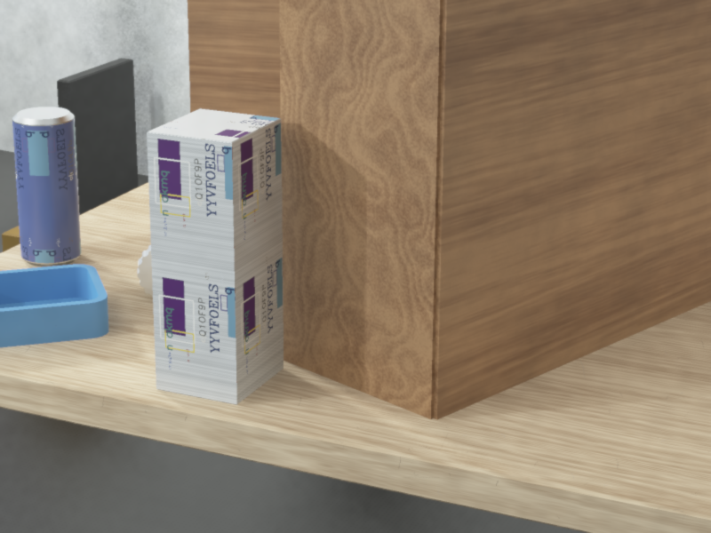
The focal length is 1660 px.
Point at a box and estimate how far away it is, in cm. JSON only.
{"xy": [217, 253], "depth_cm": 115.3}
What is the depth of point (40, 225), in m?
1.45
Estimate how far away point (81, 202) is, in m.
4.35
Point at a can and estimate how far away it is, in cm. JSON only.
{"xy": [47, 186], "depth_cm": 143.8}
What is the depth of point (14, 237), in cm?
337.8
